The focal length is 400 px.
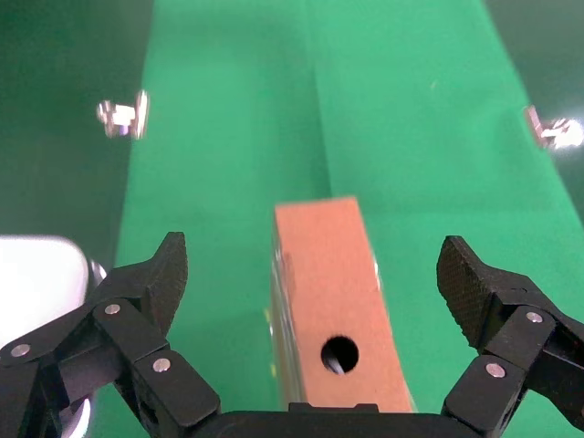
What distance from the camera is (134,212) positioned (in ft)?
1.69

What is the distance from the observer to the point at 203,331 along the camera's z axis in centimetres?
44.7

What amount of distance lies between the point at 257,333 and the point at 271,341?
1.8cm

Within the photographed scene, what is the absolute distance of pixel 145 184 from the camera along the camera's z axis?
1.745ft

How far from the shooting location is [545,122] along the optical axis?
0.59m

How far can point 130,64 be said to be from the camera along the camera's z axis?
0.63 m

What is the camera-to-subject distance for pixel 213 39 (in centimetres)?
64.6

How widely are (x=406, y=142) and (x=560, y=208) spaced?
21.7cm

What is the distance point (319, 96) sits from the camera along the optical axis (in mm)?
598

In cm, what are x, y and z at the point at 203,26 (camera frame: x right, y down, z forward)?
(-14.6, -32.1, 66.1)

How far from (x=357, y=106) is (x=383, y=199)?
159mm

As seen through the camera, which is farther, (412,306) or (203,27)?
(203,27)

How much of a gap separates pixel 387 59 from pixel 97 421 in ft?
2.06

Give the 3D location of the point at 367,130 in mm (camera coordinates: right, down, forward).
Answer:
(108, -126, 572)

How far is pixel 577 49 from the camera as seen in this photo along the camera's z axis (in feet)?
2.18

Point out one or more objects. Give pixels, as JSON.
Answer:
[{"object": "box", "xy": [330, 246]}]
